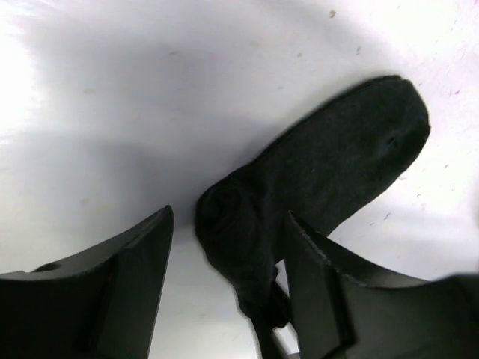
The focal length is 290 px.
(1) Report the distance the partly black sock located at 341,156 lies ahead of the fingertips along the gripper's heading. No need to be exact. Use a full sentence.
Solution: The approach-axis offset between the TCP and the partly black sock located at 341,156 is 4 centimeters.
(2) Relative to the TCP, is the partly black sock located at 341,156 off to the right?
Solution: Yes.
